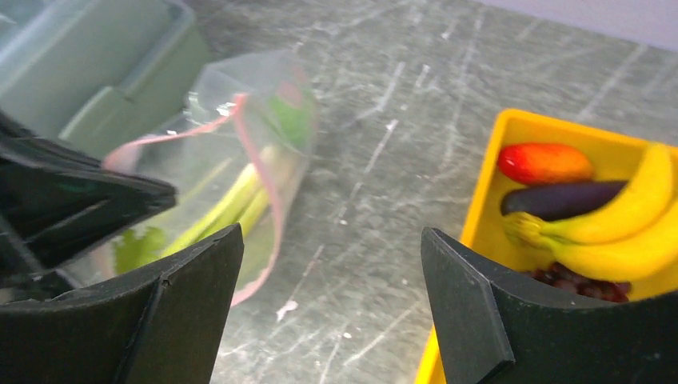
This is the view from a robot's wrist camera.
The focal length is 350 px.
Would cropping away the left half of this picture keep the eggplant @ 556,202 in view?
Yes

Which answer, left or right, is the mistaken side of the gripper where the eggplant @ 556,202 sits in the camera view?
Left

